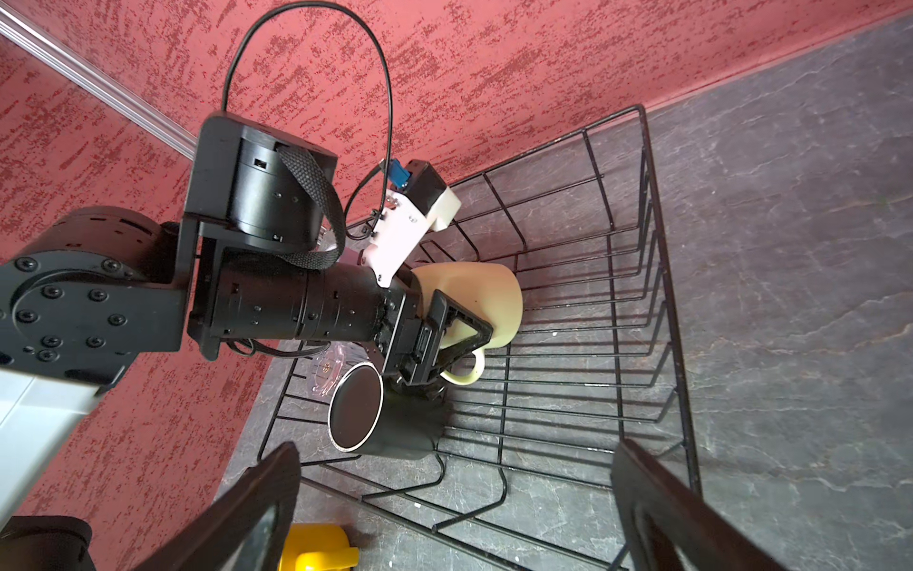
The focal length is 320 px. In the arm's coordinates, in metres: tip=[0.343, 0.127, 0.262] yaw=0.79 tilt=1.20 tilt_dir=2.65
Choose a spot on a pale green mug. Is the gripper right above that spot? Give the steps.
Pale green mug: at (486, 296)
Going straight down, the gripper lands at: (636, 512)
Offset right in the picture ≈ -0.053 m
Offset up in the picture ≈ 0.146 m
Picture right, in the arm's axes = (cos(yaw), sin(yaw)) = (cos(0.79), sin(0.79)) = (0.704, 0.710)
Picture up, in the arm's axes = (-sin(yaw), cos(yaw)) = (-0.710, 0.704)
Move = offset right * picture right + offset up * picture up = -0.053 * (0.704, 0.710) + 0.146 * (-0.710, 0.704) = (-0.141, 0.065) m
Goal = tip + move = (0.343, 0.127) + (-0.141, 0.065) = (0.202, 0.192) m
Length of the move = sqrt((-0.141)^2 + 0.065^2) = 0.155 m
Lined up (within 0.02 m)? 0.155 >= 0.02, so no
